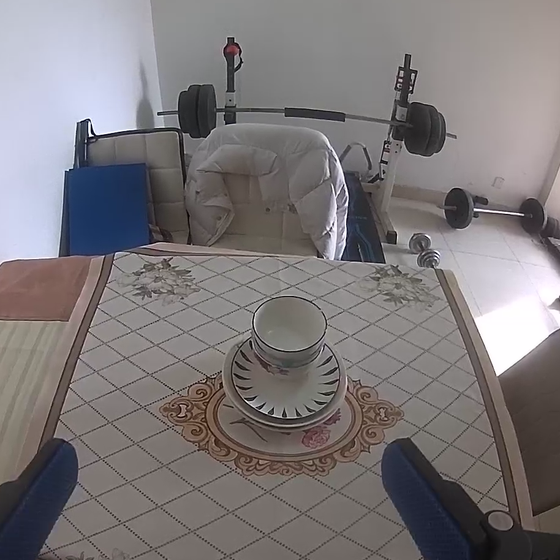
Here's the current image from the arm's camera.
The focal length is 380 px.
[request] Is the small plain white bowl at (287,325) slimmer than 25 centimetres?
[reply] yes
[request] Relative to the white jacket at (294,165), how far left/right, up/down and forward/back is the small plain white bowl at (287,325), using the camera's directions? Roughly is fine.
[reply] left: 14 centimetres; down: 56 centimetres; back: 61 centimetres
